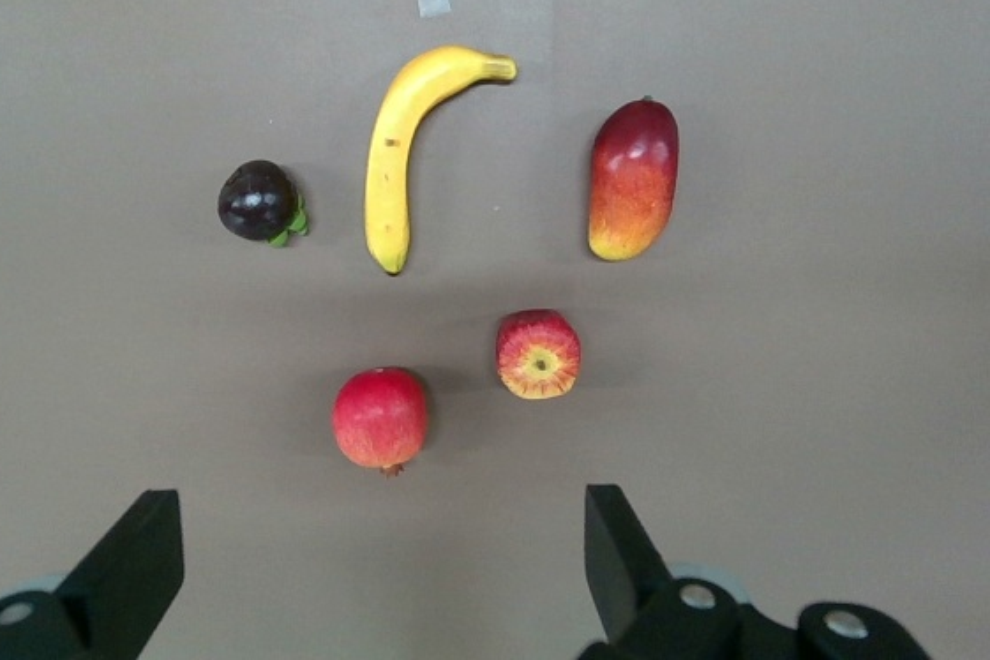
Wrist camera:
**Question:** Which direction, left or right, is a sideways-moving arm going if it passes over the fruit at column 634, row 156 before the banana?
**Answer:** left

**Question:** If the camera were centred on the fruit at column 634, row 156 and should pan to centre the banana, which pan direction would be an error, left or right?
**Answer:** right

